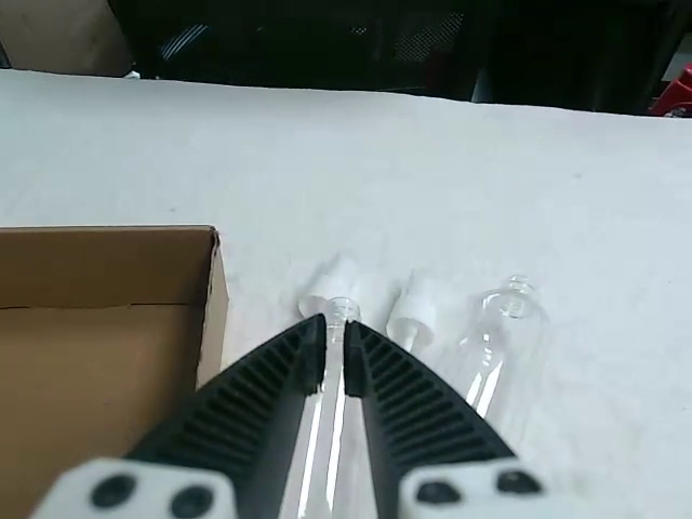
* **deeper of the spot at <29, 26> and the open-necked bottle seen at <344, 311>:** spot at <29, 26>
* **true distance the spot at <443, 327> to the open-necked bottle seen at <344, 311> (cm):** 6
* **viewer distance to the spot at <146, 92> (cm):** 48
